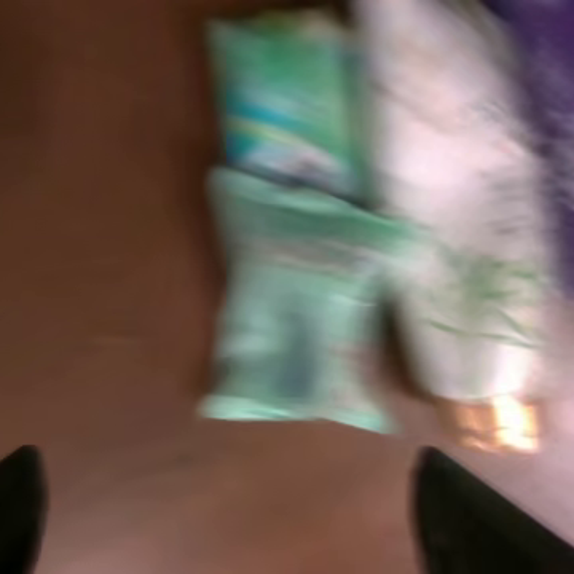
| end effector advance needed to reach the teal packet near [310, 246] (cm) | 13.7 |
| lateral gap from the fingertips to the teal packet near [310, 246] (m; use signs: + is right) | +0.037 |
